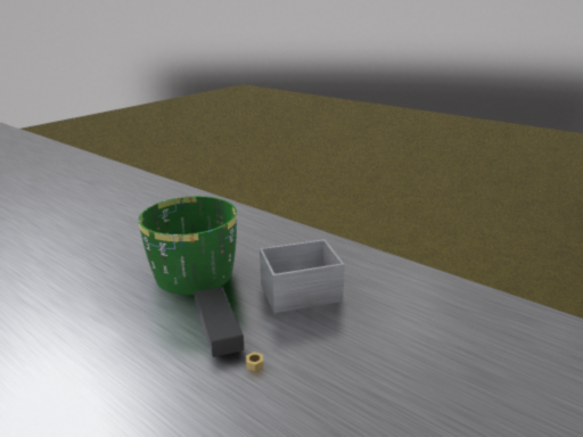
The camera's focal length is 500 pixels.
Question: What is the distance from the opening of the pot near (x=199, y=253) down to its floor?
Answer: approximately 8 cm

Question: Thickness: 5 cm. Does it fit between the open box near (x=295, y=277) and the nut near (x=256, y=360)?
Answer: yes

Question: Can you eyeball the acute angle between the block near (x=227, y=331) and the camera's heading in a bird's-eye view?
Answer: approximately 20°

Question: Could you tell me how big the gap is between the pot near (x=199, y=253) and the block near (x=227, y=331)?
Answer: approximately 2 cm

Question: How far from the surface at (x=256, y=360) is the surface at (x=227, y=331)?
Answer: approximately 4 cm

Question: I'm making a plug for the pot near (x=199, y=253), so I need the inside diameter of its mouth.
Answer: approximately 11 cm

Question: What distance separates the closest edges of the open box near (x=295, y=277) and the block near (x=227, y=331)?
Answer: approximately 5 cm

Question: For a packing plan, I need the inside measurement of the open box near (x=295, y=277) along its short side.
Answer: approximately 6 cm

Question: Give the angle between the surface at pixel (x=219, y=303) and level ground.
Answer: approximately 0°

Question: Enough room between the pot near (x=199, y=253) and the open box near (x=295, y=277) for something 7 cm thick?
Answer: no

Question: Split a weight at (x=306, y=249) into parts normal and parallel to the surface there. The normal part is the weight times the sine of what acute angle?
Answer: approximately 1°

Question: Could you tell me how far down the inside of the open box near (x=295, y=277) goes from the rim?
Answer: approximately 5 cm

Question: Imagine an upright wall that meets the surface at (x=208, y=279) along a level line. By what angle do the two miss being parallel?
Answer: approximately 10°

